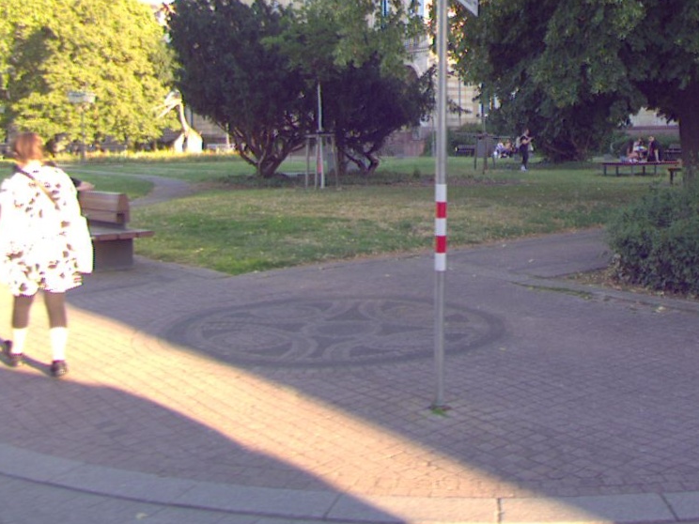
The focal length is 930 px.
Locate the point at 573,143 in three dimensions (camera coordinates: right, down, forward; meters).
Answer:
(9.51, -4.82, 38.53)

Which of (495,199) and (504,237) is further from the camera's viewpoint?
(495,199)

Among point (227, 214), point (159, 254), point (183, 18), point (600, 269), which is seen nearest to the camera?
point (600, 269)

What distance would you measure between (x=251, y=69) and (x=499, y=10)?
25.8 feet

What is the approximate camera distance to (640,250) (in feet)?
29.9

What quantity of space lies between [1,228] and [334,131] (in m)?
19.4

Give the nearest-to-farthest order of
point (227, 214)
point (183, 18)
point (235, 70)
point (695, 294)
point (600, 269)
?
point (695, 294) → point (600, 269) → point (227, 214) → point (235, 70) → point (183, 18)

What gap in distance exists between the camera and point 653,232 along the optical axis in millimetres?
8874

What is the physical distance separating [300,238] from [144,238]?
2.48 m

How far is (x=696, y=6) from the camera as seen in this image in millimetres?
13362

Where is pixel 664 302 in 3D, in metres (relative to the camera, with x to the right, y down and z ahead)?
(2.83, 0.36, 8.22)

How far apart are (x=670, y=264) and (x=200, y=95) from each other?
18146 millimetres

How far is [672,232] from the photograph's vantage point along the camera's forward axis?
28.1 feet

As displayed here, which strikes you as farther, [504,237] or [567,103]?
[567,103]

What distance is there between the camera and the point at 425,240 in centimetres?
1224

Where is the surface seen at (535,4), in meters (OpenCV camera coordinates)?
(3.50, -4.66, 16.97)

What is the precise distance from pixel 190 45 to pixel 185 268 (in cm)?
1438

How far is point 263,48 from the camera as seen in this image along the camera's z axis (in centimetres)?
2301

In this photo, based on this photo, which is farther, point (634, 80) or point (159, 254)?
point (634, 80)

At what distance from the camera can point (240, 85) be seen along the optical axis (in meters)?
22.2

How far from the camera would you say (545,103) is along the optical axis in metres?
14.8

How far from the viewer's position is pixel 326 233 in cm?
1282

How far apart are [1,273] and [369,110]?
1938 cm
